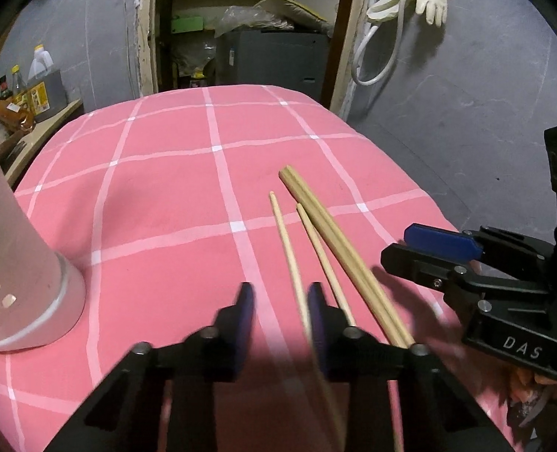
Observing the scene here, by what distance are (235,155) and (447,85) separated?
708 millimetres

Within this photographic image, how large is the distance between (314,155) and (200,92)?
0.773 ft

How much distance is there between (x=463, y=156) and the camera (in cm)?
48.4

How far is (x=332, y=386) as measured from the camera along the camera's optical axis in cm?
9.2

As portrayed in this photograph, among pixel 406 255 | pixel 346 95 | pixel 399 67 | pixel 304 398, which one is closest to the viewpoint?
pixel 304 398

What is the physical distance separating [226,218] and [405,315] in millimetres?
136

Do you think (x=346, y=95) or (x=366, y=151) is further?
(x=346, y=95)

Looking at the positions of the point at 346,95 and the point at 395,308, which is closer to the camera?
the point at 395,308

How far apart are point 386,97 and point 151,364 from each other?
963 millimetres

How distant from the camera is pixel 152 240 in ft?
0.444

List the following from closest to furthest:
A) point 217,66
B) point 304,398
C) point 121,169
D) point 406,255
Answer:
point 304,398
point 406,255
point 121,169
point 217,66

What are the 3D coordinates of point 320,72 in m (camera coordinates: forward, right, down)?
(1.023, 0.229, -0.843)

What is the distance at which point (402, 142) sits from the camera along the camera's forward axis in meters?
0.707

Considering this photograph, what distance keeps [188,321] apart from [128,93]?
736 millimetres

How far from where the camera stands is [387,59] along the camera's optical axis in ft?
1.971

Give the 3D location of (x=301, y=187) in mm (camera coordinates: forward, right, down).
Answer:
(179, 18, -31)

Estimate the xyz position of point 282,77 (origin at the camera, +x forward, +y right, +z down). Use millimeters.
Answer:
(976, 21, -752)

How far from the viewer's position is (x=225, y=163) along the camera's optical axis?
0.195 m

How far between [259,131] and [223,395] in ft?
0.787

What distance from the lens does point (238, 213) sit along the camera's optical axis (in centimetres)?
16.0

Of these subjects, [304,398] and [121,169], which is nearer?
[304,398]

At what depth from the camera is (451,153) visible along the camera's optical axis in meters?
0.525

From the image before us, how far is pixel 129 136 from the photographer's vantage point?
20.4cm
